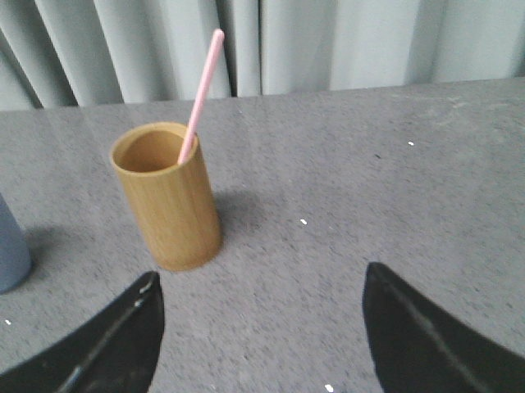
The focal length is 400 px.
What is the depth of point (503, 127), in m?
0.559
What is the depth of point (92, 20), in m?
0.652
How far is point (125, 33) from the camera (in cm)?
63.4
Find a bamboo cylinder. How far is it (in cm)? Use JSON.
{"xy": [170, 198], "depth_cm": 34.8}
